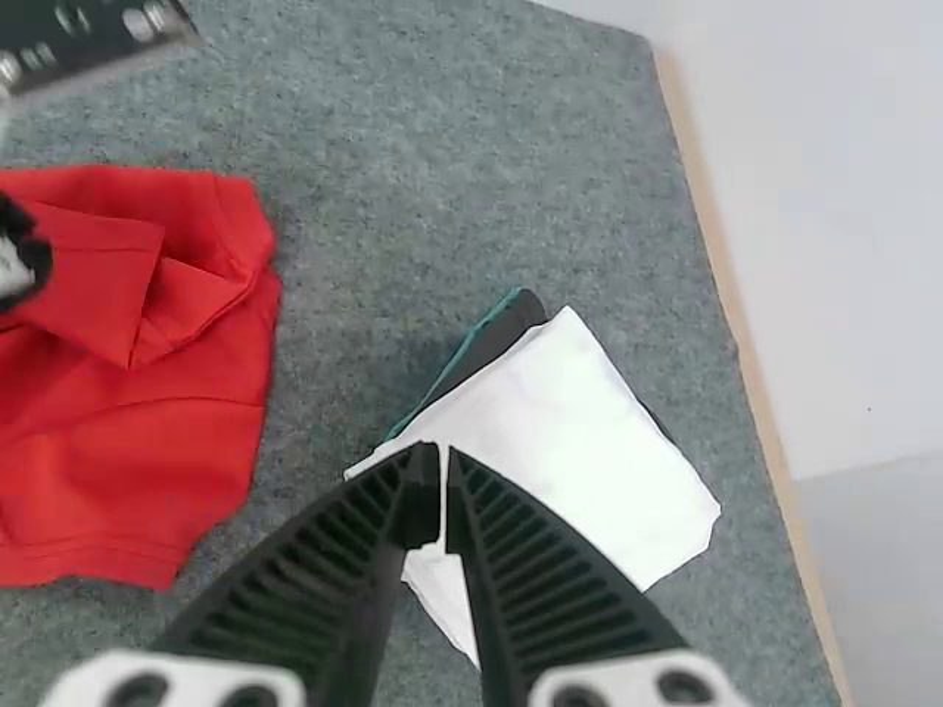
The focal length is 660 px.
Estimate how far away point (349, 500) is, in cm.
11.4
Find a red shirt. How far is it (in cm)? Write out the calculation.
Position in the image: (136, 361)
Opposite edges: (139, 170), (139, 584)
Size in the image = 584 - 170 = 414 px
True size ≈ 19.4 cm
Depth = focal length * true size / size in the image = 660 * 19.4 / 414 = 30.9 cm
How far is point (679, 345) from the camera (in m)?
0.499
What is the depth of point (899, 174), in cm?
44.1
